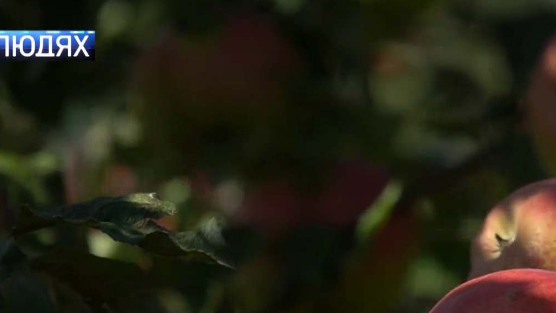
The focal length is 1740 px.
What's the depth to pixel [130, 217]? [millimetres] 538
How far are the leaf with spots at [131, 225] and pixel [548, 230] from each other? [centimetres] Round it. 13
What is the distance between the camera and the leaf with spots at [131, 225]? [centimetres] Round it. 53
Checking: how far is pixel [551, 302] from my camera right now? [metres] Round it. 0.51
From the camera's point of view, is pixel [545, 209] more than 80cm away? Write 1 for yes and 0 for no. 0
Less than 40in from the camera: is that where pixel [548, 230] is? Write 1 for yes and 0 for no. 1
